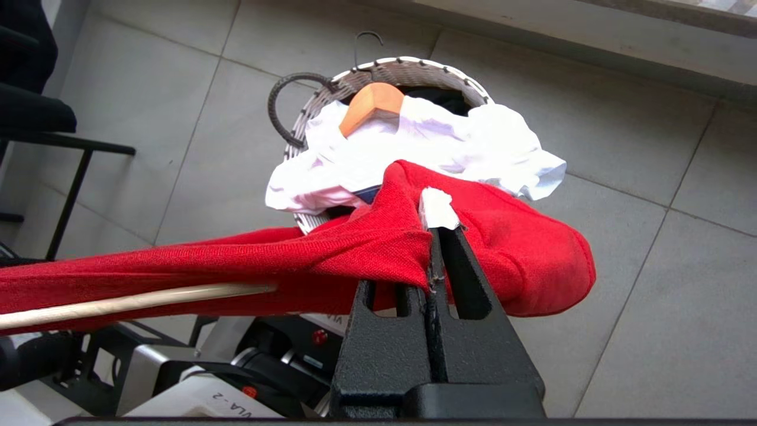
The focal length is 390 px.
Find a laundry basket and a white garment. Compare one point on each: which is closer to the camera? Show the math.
Laundry basket: pixel (411, 71), depth ≈ 63.0 cm
White garment: pixel (479, 147), depth ≈ 54.6 cm
Compare the depths: 54.6 < 63.0
Closer: white garment
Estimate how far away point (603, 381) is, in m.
0.809
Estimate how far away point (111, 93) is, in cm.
126.9
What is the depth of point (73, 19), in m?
1.299
